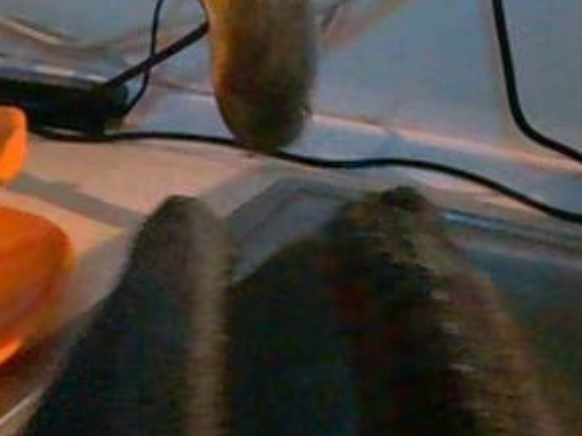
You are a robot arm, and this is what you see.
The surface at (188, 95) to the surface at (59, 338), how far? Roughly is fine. 15 in.
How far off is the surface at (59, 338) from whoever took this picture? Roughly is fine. 11 in.
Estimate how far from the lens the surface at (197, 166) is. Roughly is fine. 21 in.
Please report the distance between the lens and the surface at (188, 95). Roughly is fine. 24 in.
